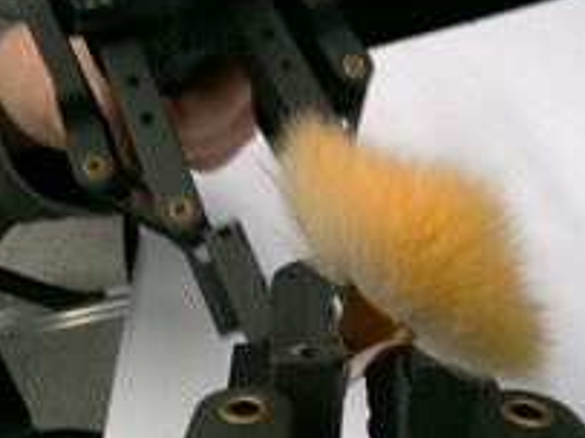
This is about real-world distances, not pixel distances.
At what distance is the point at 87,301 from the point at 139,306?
41.41 inches

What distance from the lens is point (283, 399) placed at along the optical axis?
0.075m

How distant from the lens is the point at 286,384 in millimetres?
80

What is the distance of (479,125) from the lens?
39.7cm

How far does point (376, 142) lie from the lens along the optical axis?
41.1 cm

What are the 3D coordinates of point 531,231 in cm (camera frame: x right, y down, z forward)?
(12.0, 0.7, 31.7)

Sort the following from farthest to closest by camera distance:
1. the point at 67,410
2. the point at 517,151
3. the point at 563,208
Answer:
1. the point at 67,410
2. the point at 517,151
3. the point at 563,208

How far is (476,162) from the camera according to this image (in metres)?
0.370

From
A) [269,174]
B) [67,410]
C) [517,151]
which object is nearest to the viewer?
[517,151]

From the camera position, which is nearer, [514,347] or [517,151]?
[514,347]

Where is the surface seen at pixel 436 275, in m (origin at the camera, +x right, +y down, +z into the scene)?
(0.018, 0.007, 0.077)

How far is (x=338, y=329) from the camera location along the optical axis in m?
0.090

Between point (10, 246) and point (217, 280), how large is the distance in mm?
1609

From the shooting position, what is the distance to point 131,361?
1.042 ft

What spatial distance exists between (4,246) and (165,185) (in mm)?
1618

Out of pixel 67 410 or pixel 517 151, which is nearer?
pixel 517 151

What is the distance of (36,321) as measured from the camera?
1.328 meters

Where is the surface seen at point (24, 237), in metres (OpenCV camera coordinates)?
(-0.691, 0.049, 1.604)

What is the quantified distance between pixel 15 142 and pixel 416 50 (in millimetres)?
322

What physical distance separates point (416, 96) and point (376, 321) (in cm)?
37.5

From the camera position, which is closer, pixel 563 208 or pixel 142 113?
pixel 142 113

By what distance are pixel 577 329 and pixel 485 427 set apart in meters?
0.219

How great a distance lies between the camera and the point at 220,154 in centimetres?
23.6
